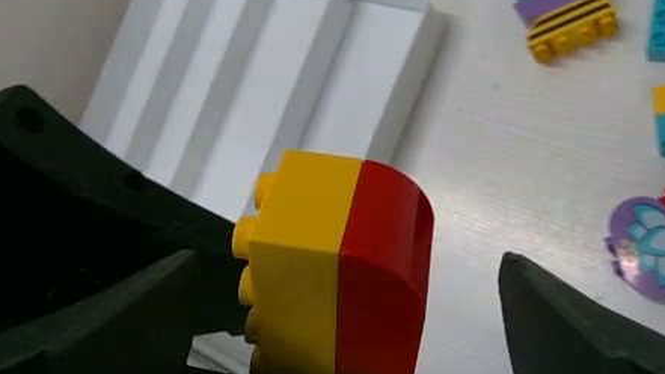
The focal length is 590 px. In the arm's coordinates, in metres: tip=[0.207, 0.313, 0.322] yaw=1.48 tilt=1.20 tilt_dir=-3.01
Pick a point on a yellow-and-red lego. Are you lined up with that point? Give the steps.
Yellow-and-red lego: at (335, 245)
Spot straight below the gripper: (347, 267)
Error right in the image ~ 0.014 m, after correcting for the viewing angle (in raw pixels, the point is left of the landing spot)
Error up in the image ~ 0.000 m
Image right, in the arm's axes = (cos(yaw), sin(yaw)) = (cos(1.48), sin(1.48)) = (0.091, 0.996)
Image up, in the arm's axes = (-sin(yaw), cos(yaw)) = (-0.996, 0.091)
Move = error right * image right + error up * image up = 0.014 * (0.091, 0.996) + 0.000 * (-0.996, 0.091) = (0.001, 0.014) m
Target = tip + move = (0.207, 0.313) + (0.001, 0.014) = (0.208, 0.327) m
Length of the move = sqrt(0.001**2 + 0.014**2) = 0.014 m
Lined up (within 0.02 m)? 0.014 < 0.02, so yes
